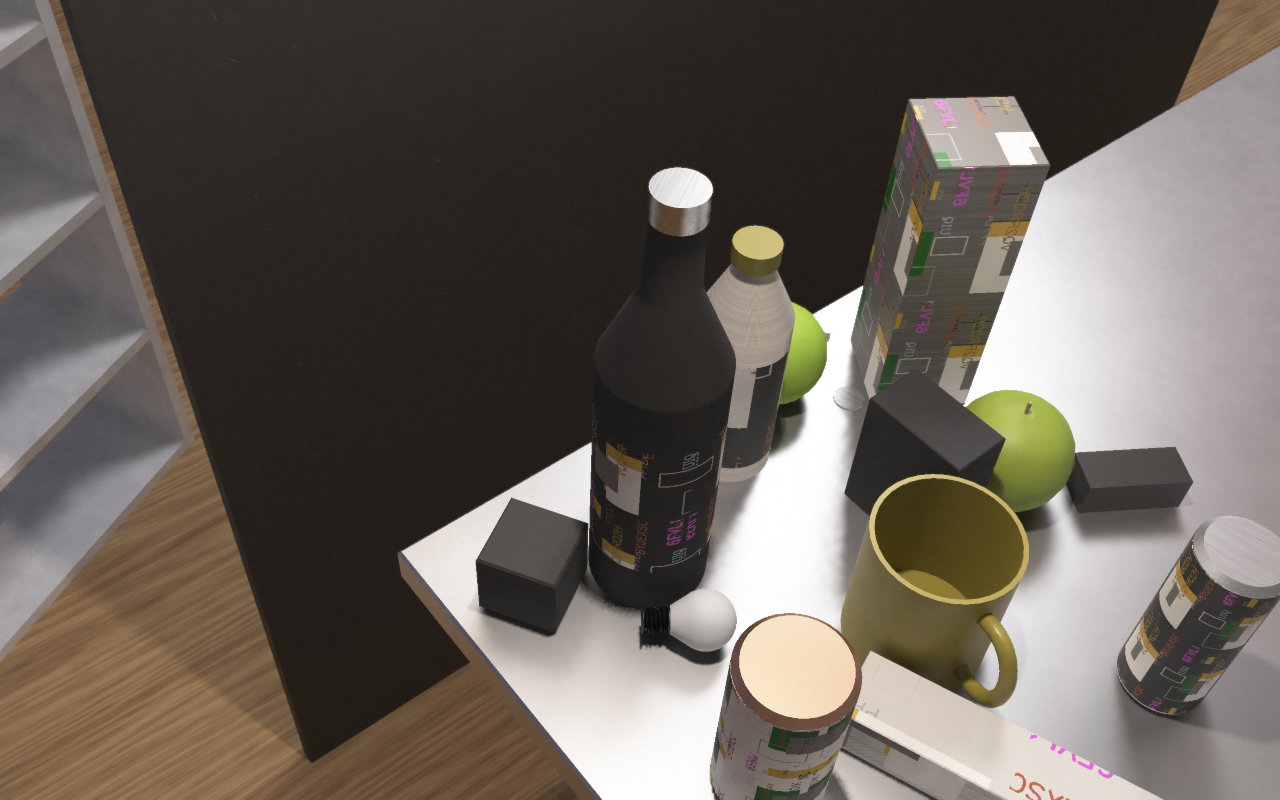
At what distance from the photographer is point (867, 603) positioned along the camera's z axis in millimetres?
731

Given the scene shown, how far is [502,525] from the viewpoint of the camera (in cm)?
76.2

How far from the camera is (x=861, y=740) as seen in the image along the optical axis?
713 mm

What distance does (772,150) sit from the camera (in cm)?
141.2

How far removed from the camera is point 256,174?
3.205ft

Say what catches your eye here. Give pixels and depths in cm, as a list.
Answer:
- box [946,240]: 79.2 cm
- mug [946,560]: 79.4 cm

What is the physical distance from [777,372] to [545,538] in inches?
6.99

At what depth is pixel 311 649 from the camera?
1.430 metres

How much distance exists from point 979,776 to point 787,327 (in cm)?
27.9

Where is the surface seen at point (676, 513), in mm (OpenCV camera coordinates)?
(21, 65, 717)

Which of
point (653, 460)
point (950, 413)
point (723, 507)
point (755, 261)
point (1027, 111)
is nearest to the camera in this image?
point (653, 460)

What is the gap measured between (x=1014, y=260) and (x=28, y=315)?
1.423m

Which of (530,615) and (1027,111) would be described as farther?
(1027,111)

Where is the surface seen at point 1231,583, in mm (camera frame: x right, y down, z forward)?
(309, 96, 660)

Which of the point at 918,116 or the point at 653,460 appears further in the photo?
the point at 918,116

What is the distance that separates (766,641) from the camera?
0.635m

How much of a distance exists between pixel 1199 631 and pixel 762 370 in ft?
0.939

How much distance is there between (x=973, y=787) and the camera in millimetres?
684
